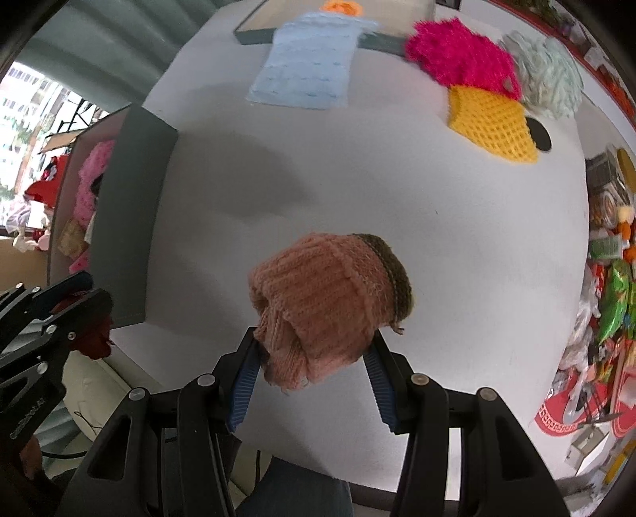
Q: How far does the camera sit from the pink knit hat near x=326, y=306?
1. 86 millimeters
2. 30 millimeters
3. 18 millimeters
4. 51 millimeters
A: 1
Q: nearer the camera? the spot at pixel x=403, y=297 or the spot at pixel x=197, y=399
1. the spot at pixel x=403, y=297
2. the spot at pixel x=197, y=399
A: 2
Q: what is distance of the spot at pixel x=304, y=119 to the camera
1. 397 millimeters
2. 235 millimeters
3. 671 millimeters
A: 2
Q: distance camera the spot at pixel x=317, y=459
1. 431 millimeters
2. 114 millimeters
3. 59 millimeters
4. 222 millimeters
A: 4
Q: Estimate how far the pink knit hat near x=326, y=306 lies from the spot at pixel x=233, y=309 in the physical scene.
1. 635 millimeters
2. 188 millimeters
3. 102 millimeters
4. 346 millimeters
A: 2
